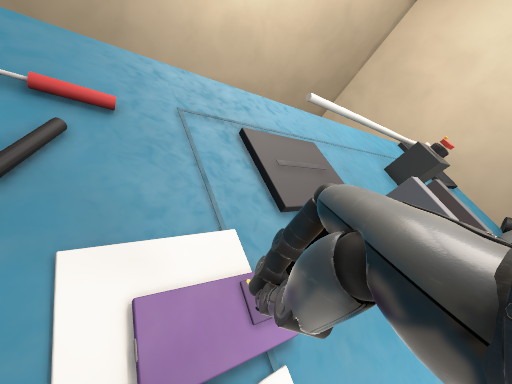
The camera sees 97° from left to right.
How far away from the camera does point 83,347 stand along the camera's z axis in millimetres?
162

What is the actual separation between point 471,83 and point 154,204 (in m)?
2.71

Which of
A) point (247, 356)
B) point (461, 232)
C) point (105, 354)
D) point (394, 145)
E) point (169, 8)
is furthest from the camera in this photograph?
point (169, 8)

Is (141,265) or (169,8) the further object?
(169,8)

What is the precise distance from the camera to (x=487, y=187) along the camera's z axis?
1.84 meters

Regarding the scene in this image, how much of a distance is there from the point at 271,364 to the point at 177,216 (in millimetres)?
184

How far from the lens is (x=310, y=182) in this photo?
18.14 inches

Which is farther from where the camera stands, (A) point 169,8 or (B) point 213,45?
(B) point 213,45

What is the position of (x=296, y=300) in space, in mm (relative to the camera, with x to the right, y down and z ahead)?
(17, 46, 97)

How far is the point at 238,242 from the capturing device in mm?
291

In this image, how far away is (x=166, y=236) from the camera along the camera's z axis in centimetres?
25.1

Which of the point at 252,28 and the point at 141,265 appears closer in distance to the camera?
the point at 141,265

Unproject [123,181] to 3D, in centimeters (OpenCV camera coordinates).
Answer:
(-15.6, -1.2, 26.7)

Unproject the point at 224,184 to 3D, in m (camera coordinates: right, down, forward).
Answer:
(-0.049, -0.012, 0.352)

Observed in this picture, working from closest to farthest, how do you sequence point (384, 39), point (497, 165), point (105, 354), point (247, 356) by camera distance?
point (105, 354) → point (247, 356) → point (497, 165) → point (384, 39)

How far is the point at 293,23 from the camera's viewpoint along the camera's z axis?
1970 millimetres

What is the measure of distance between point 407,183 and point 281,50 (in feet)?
7.09

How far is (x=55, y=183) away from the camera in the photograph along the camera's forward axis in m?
0.23

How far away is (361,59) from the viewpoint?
260.0 cm

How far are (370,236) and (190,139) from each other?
34.9cm

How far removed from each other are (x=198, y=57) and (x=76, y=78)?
72.07 inches

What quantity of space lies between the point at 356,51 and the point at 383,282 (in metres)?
3.07

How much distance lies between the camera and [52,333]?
0.16 metres
